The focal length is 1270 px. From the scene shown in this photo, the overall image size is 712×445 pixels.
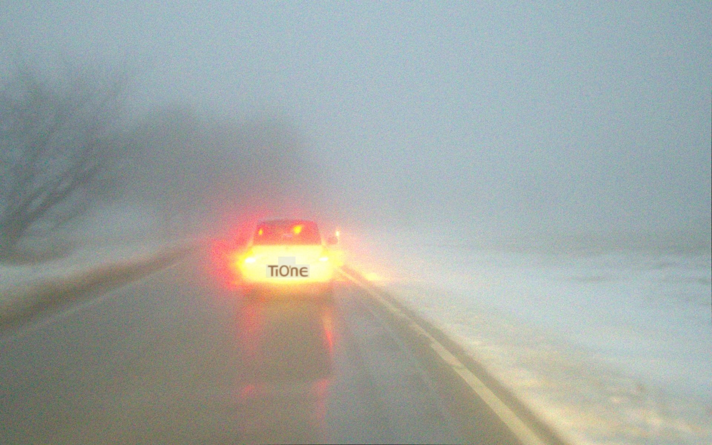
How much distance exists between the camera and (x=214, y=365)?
12396 millimetres

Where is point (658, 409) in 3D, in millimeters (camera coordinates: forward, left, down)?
(9883, -2372, 1480)

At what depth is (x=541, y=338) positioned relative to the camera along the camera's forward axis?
621 inches

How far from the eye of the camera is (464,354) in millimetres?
12898

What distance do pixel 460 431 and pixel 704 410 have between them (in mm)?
2547

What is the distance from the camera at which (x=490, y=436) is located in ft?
27.8

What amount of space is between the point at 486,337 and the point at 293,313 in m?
6.51

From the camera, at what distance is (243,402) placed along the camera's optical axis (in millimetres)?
10009

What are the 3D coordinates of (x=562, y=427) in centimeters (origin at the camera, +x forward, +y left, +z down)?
(880, -145, 144)

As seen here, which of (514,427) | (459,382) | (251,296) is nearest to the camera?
(514,427)

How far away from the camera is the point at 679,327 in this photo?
1876 cm

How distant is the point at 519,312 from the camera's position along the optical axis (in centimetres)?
1999

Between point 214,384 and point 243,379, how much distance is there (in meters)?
0.59

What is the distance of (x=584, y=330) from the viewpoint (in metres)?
17.3

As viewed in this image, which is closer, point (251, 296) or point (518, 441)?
point (518, 441)

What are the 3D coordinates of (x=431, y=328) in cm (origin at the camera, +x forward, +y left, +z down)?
(1615, -98, 140)

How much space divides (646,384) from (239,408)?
418 cm

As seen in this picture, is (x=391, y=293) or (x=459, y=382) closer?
(x=459, y=382)

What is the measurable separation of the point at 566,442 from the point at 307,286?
12.8 meters

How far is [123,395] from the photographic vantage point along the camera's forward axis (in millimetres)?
10426

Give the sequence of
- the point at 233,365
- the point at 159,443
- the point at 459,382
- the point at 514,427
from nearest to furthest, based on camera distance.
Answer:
1. the point at 159,443
2. the point at 514,427
3. the point at 459,382
4. the point at 233,365

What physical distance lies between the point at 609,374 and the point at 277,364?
127 inches

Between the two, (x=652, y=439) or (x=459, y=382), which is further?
(x=459, y=382)
